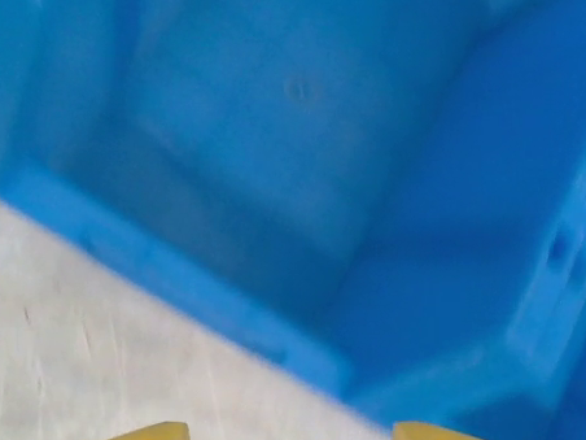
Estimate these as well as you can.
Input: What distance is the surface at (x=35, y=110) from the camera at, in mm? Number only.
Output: 130
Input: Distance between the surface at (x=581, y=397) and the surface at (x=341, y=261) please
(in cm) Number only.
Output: 15.9
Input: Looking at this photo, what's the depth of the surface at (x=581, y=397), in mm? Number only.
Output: 271
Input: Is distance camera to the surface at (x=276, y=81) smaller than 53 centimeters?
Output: yep
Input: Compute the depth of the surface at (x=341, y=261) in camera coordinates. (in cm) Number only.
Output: 24.0
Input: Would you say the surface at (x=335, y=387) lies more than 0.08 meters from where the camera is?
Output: yep
